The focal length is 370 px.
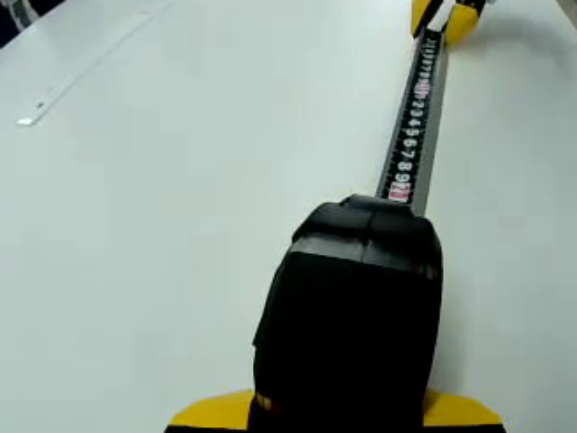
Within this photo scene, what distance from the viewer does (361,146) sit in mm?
229

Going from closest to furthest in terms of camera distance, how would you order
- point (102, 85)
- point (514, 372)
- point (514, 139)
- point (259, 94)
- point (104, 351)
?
point (514, 372), point (104, 351), point (514, 139), point (259, 94), point (102, 85)

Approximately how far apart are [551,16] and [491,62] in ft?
0.701

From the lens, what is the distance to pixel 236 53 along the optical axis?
338 millimetres

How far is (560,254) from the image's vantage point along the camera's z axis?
0.524 feet

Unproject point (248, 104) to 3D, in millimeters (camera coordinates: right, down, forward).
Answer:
(-32, -85, 277)

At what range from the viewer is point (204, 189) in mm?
227

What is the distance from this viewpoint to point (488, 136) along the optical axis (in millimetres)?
221

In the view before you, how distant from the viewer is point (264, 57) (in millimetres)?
324

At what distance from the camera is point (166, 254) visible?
0.202m

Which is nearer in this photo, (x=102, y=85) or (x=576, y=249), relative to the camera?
(x=576, y=249)

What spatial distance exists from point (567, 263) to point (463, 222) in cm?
6.4

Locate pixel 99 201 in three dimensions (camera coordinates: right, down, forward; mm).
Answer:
(-134, -11, 239)

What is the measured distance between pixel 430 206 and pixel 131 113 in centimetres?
25.9

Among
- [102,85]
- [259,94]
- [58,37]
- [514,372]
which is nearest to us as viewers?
[514,372]

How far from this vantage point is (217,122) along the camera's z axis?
0.884ft

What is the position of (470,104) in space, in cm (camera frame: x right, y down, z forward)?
(13.2, -8.4, 24.4)

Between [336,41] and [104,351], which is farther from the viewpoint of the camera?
[336,41]

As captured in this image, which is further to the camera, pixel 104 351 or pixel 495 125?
pixel 495 125

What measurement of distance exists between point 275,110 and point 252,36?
0.482 ft

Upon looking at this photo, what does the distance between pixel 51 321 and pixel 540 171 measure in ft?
1.039

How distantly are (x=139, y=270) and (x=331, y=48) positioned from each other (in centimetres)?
25.1

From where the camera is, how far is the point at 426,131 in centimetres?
22.1
